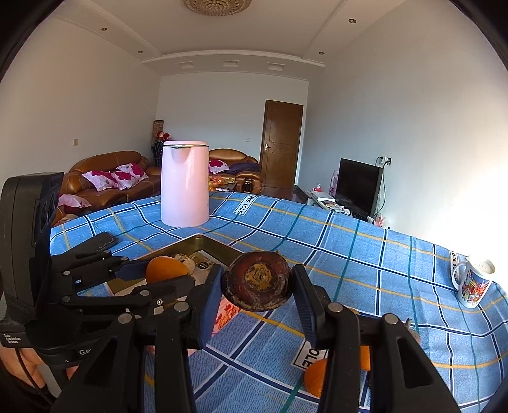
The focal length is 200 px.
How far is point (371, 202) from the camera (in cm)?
145.1
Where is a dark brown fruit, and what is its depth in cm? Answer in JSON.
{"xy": [258, 281], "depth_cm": 10.6}
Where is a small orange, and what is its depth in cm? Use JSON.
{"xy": [163, 267], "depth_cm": 14.7}
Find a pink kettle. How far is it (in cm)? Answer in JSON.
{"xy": [184, 175], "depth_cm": 43.4}
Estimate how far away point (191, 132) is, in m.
3.945
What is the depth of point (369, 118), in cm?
164.8
